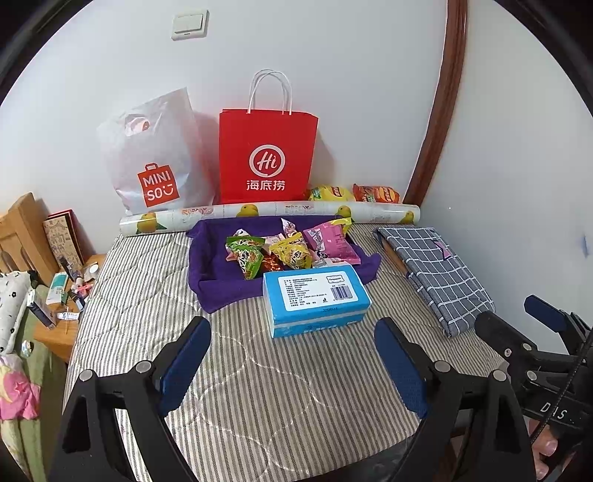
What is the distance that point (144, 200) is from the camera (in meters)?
0.446

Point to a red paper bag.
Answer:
(267, 156)

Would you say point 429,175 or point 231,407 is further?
point 429,175

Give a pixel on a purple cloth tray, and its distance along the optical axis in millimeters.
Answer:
(211,267), 422 millimeters

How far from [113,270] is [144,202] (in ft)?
0.585

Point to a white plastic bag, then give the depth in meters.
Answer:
[155,156], 0.389 meters

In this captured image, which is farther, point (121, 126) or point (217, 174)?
point (217, 174)

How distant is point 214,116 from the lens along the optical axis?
18.81 inches

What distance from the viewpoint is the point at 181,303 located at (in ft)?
1.174

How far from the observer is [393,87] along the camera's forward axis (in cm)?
49.9

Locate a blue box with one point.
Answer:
[315, 296]

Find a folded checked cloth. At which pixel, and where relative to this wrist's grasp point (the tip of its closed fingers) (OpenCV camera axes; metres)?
(437, 270), offset (0.359, -0.004, 0.347)

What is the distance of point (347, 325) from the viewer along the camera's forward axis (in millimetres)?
365

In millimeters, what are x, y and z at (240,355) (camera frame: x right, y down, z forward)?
(-75, 140, 302)

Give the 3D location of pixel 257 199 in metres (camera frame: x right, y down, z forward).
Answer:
(-0.089, -0.150, 0.566)

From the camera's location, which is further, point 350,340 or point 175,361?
point 350,340

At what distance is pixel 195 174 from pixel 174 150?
0.083 meters

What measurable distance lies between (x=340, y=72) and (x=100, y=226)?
2.939ft

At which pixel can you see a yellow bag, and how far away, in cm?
(328,193), 64.5 cm

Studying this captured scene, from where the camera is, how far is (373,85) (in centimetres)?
49.3

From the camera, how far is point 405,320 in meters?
0.379

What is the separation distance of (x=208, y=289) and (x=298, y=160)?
365mm

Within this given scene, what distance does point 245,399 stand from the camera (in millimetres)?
252
